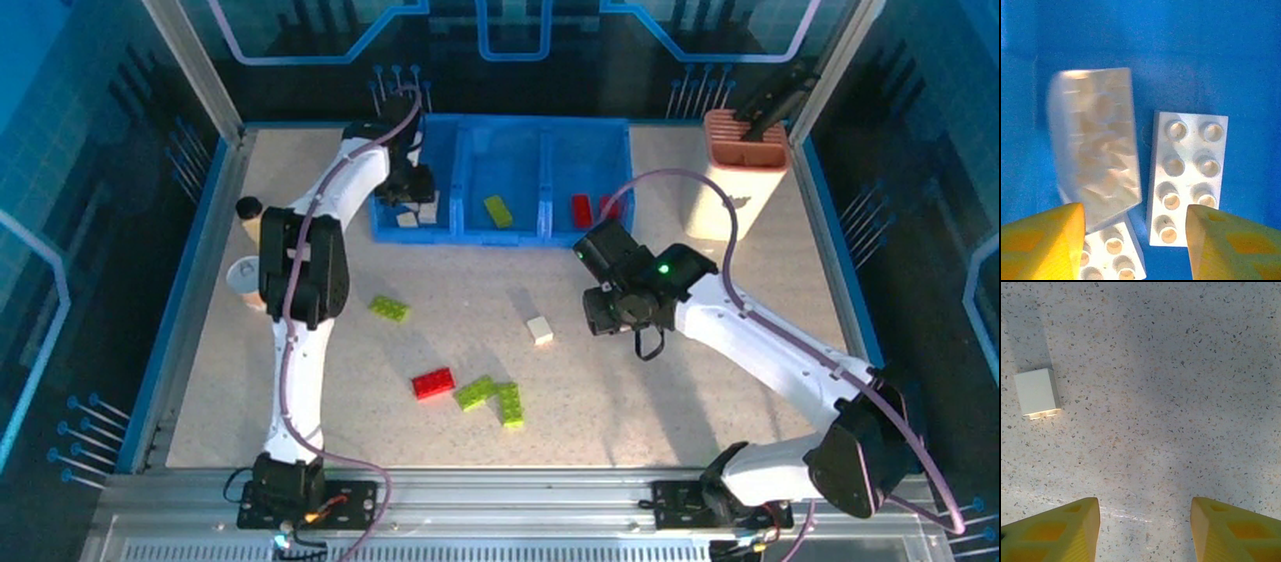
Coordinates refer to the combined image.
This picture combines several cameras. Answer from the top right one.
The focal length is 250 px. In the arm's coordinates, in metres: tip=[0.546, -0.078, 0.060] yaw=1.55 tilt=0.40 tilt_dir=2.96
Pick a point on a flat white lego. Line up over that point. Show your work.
Flat white lego: at (1189, 170)
Where the gripper would land: (1132, 200)
Error right in the image: about 0.026 m
Error up in the image: about 0.013 m
Image right, in the arm's axes = (cos(yaw), sin(yaw)) = (cos(1.55), sin(1.55)) = (0.021, 1.000)
Image up, in the arm's axes = (-sin(yaw), cos(yaw)) = (-1.000, 0.021)
Move = error right * image right + error up * image up = 0.026 * (0.021, 1.000) + 0.013 * (-1.000, 0.021) = (-0.012, 0.026) m
Goal = tip + move = (0.546, -0.078) + (-0.012, 0.026) = (0.534, -0.052) m
Length of the move = sqrt((-0.012)^2 + 0.026^2) = 0.029 m
Lined up before moving (within 0.02 m)? 0.029 >= 0.02, so no
